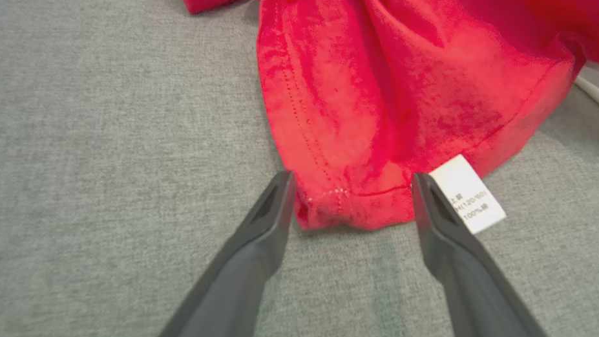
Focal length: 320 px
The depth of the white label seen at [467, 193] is 119 mm.
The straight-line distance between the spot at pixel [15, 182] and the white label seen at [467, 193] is 168 mm.
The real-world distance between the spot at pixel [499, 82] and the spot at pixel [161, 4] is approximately 188 mm.
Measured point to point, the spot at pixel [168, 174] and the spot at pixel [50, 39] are 102 mm apart.
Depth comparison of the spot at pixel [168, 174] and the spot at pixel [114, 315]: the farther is the spot at pixel [168, 174].
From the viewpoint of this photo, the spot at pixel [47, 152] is 128 mm away.
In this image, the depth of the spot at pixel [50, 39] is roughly 162 mm.
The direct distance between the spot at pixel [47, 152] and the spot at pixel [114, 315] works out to 68 mm.
